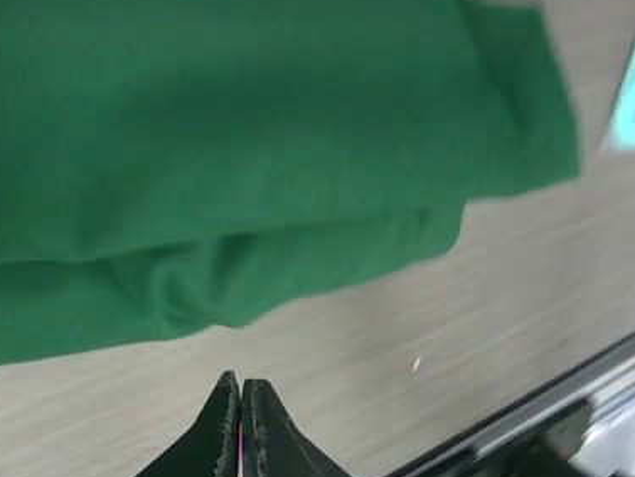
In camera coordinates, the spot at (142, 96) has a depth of 0.19 m.
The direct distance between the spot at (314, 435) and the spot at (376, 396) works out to 0.05 m.
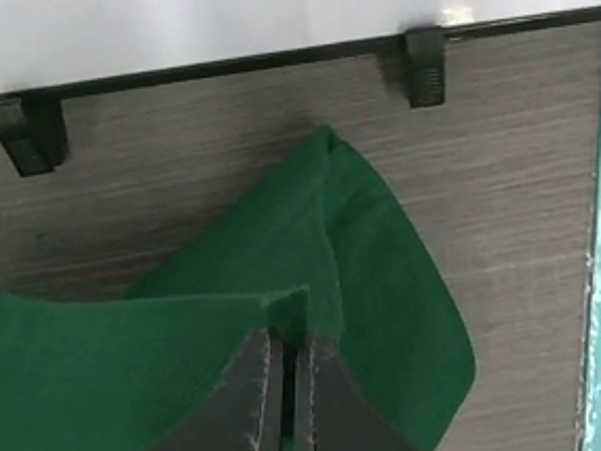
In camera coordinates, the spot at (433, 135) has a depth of 0.32 m.
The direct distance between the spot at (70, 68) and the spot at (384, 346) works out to 0.15 m.
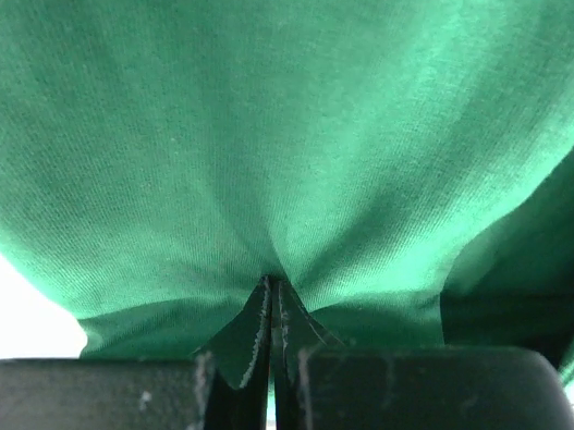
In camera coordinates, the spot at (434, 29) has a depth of 0.08 m.
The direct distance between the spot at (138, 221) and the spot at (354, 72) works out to 0.07 m.
